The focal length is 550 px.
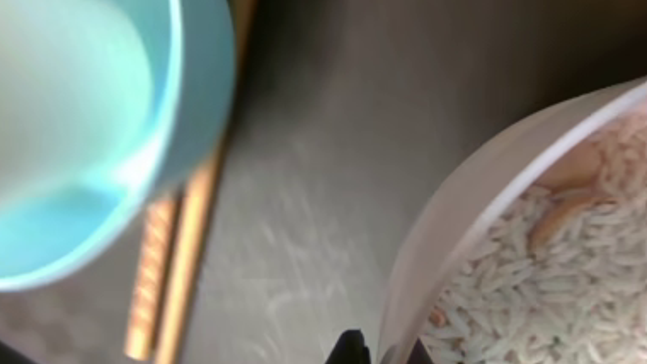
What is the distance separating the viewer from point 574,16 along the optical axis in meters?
0.149

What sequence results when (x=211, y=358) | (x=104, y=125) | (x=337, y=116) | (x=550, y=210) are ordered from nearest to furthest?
1. (x=550, y=210)
2. (x=104, y=125)
3. (x=337, y=116)
4. (x=211, y=358)

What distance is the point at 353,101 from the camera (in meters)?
0.167

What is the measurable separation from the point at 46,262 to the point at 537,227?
119 mm

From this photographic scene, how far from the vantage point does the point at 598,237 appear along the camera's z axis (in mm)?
127

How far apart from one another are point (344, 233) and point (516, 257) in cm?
6.0

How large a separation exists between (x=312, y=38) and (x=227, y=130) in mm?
39

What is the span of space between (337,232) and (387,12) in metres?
0.068

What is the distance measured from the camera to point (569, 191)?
0.413ft

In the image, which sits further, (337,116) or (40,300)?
(40,300)

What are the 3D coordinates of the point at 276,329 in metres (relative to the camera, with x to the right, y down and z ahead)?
(-0.015, 0.048, 0.183)

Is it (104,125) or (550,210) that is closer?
(550,210)

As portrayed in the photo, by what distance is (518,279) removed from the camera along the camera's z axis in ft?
0.421

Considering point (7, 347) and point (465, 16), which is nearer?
point (465, 16)

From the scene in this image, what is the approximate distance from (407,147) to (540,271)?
55 mm

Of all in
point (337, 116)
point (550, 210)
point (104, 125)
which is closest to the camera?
point (550, 210)

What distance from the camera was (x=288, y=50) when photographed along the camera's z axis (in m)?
0.169

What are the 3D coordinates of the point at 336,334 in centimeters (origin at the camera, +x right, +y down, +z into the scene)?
(0.4, 4.9, 17.8)

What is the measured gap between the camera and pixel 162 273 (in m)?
0.188

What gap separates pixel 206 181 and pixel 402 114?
6.6 cm

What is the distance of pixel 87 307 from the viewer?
199mm

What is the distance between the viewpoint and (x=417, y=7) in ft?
0.520

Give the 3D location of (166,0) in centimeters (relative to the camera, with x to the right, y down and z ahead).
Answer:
(-4.7, -5.4, 16.9)
